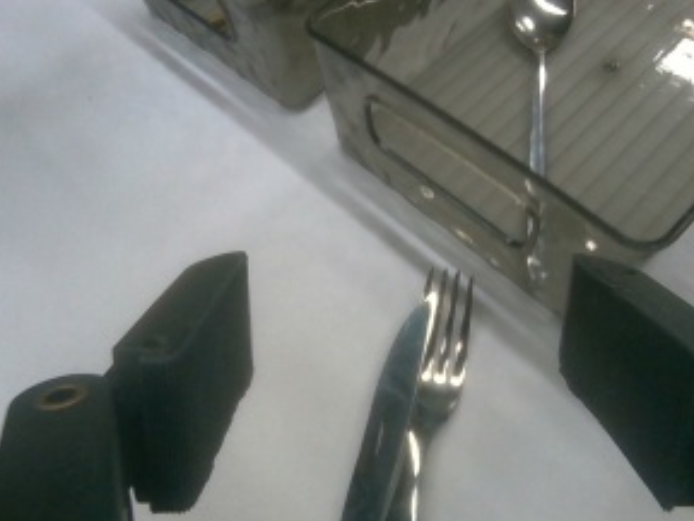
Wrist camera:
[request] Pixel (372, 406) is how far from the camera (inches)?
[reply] 8.0 in
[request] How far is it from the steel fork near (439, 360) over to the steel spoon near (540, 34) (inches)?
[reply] 7.1 in
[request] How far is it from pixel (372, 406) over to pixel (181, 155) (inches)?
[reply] 6.7 in
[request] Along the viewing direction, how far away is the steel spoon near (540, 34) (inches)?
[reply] 10.6 in
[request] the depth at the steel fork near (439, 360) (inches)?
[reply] 8.3 in
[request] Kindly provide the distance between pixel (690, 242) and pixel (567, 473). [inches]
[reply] 4.5 in
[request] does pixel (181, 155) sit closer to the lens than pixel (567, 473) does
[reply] no
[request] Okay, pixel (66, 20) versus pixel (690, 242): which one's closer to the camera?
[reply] pixel (690, 242)
